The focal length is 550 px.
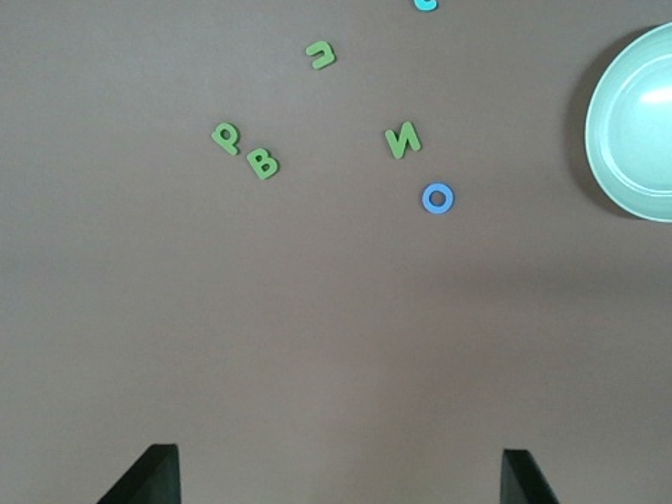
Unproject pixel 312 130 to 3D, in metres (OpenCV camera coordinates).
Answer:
(-0.024, -0.130, 0.593)

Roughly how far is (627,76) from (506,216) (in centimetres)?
18.5

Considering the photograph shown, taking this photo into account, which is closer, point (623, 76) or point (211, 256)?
point (623, 76)

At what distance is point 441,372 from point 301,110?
339 mm

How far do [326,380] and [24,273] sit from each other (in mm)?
379

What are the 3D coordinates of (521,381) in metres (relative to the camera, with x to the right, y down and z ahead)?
(0.222, 0.156, 0.636)

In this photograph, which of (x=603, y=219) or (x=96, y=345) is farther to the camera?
(x=96, y=345)

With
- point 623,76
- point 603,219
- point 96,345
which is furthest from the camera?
point 96,345

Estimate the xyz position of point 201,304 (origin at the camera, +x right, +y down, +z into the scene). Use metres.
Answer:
(-0.158, 0.062, 0.655)

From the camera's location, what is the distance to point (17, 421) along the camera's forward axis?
0.72 m

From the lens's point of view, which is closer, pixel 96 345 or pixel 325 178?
pixel 325 178

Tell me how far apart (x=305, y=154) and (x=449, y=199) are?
16.4 centimetres

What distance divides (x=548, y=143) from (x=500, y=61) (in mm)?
99

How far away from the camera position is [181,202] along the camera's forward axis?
628mm

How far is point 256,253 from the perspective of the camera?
63.3 centimetres

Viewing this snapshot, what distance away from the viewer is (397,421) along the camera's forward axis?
66.5 cm

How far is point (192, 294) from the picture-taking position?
0.65m

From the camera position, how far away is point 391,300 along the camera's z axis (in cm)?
62.8

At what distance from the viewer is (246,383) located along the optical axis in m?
0.67

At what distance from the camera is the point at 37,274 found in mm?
668

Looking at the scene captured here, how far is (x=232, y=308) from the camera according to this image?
65.2 centimetres

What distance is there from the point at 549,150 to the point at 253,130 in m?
0.32

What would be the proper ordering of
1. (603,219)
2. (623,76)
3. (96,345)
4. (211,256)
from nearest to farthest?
(623,76)
(603,219)
(211,256)
(96,345)
